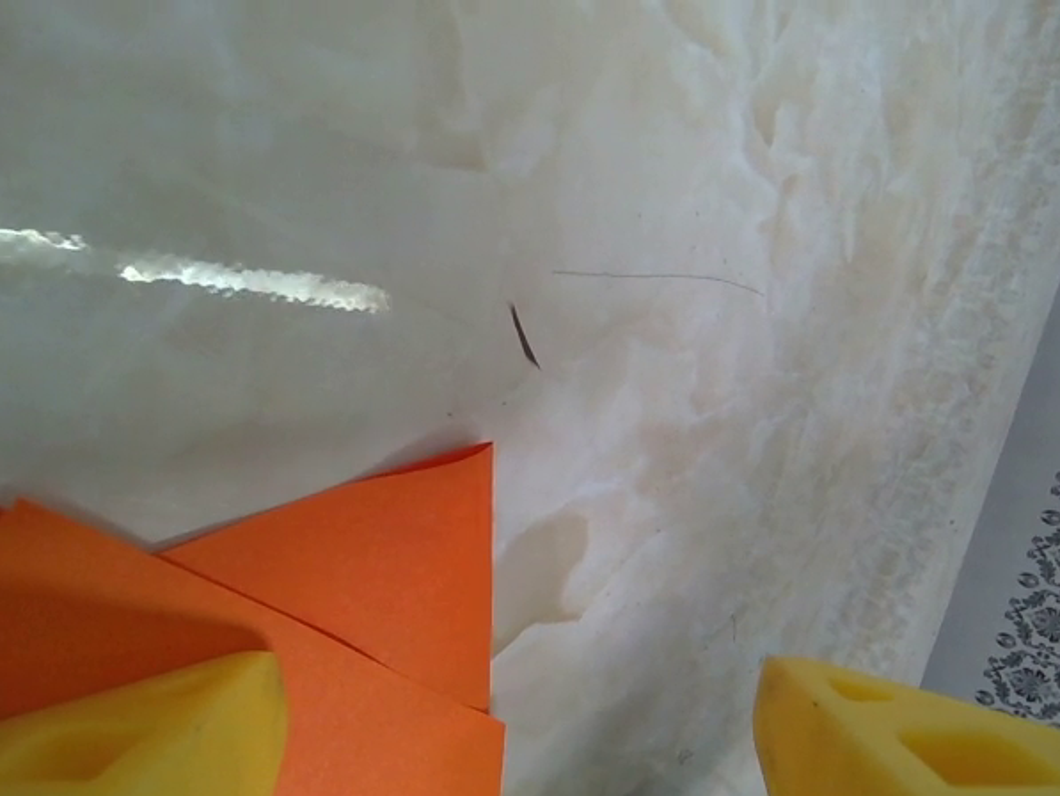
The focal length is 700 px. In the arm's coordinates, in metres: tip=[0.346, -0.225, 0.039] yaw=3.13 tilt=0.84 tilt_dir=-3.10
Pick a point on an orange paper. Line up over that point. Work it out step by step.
Orange paper: pixel (377, 560)
Spot straight below the gripper: (406, 611)
Gap right in the picture ≈ -0.004 m
Gap up in the picture ≈ 0.012 m
Picture right, in the arm's axes = (cos(yaw), sin(yaw)) = (cos(3.13), sin(3.13)) = (-1.000, 0.012)
Picture up, in the arm's axes = (-sin(yaw), cos(yaw)) = (-0.012, -1.000)
Move = gap right * picture right + gap up * picture up = -0.004 * (-1.000, 0.012) + 0.012 * (-0.012, -1.000) = (0.004, -0.012) m
Target = tip + move = (0.346, -0.225) + (0.004, -0.012) = (0.350, -0.237) m
Length of the move = sqrt(0.004^2 + (-0.012)^2) = 0.013 m
Already lined up (within 0.02 m)? 0.013 < 0.02, so yes
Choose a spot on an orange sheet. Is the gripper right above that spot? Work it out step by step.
Orange sheet: pixel (393, 768)
Spot straight below the gripper: (406, 611)
Gap right in the picture ≈ -0.005 m
Gap up in the picture ≈ -0.030 m
Picture right, in the arm's axes = (cos(yaw), sin(yaw)) = (cos(3.13), sin(3.13)) = (-1.000, 0.012)
Picture up, in the arm's axes = (-sin(yaw), cos(yaw)) = (-0.012, -1.000)
Move = gap right * picture right + gap up * picture up = -0.005 * (-1.000, 0.012) + (-0.030) * (-0.012, -1.000) = (0.005, 0.030) m
Target = tip + move = (0.346, -0.225) + (0.005, 0.030) = (0.351, -0.195) m
Length of the move = sqrt(0.005^2 + 0.030^2) = 0.030 m
Lined up (within 0.02 m)? 0.030 >= 0.02, so no
